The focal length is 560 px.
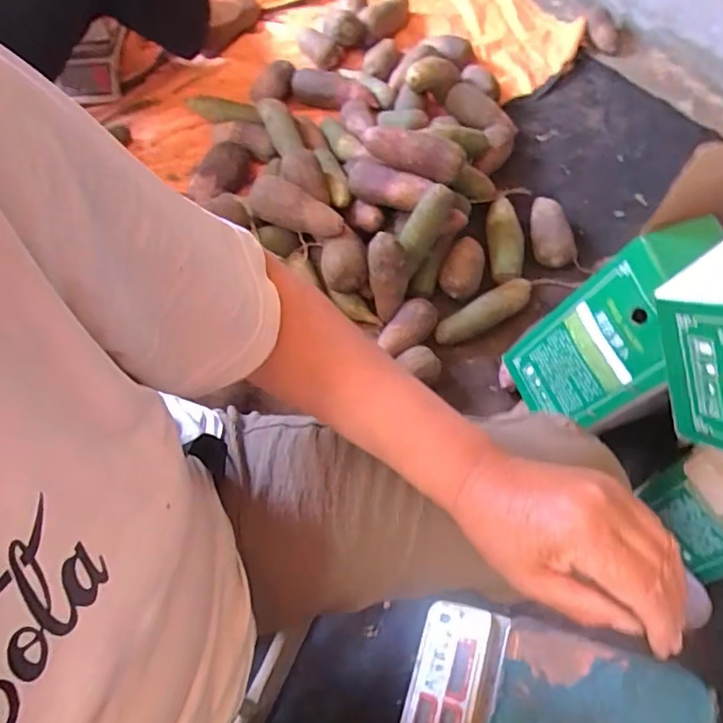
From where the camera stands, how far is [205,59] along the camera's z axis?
120.2 centimetres

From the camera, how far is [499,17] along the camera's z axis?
1356 mm

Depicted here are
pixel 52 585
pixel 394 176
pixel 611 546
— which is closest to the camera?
pixel 52 585

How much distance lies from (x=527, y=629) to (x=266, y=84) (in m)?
1.097

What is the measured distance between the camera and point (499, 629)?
2.169 ft

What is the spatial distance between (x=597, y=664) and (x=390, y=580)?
36.0cm

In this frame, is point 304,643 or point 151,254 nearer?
point 151,254

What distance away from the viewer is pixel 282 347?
354 mm

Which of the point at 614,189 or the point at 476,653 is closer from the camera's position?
the point at 476,653

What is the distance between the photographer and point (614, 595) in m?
0.275

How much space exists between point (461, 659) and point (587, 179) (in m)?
0.924

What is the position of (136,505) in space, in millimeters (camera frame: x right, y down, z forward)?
(-106, 68, 263)

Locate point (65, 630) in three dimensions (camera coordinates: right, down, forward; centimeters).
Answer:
(-13.1, 11.9, 24.7)

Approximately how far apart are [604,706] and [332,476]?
17.49 inches

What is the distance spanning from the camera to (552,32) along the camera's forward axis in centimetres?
127.0

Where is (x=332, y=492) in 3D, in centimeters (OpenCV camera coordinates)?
(-2.1, 9.5, 40.3)

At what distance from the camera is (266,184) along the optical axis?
892 millimetres

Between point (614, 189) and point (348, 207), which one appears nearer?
point (348, 207)

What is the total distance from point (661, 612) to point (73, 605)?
0.896ft

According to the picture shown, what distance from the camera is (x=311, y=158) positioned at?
966mm

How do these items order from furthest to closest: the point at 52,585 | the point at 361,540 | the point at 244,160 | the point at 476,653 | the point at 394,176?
1. the point at 244,160
2. the point at 394,176
3. the point at 476,653
4. the point at 361,540
5. the point at 52,585

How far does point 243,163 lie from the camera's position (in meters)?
1.112

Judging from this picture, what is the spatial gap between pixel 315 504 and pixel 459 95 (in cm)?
100.0
